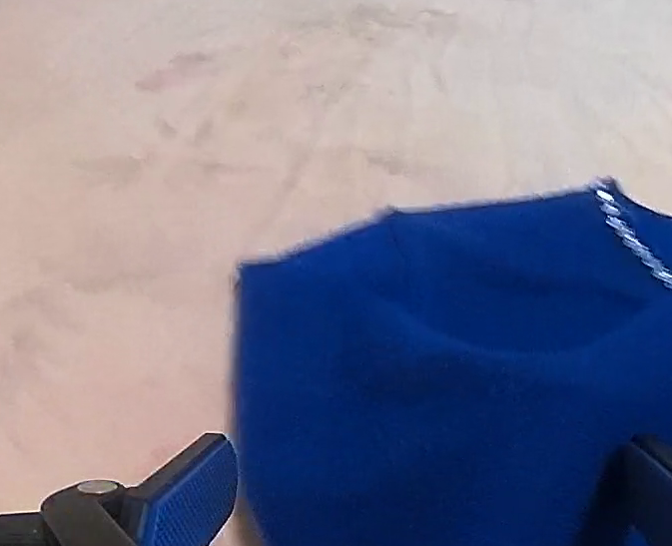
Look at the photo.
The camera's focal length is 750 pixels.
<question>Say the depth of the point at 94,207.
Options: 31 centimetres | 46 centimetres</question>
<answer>31 centimetres</answer>
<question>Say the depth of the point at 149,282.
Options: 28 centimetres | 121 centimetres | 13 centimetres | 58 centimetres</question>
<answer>28 centimetres</answer>
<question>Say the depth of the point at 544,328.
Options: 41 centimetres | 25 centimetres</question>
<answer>25 centimetres</answer>
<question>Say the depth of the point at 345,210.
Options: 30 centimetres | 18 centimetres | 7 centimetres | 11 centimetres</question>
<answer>30 centimetres</answer>
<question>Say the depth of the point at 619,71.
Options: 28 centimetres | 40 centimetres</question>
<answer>40 centimetres</answer>
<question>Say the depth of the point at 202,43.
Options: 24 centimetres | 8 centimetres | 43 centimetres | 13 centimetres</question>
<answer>43 centimetres</answer>
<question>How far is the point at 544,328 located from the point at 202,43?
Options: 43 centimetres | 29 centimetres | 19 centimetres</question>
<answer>29 centimetres</answer>
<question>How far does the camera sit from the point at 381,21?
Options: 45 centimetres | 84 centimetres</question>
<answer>45 centimetres</answer>
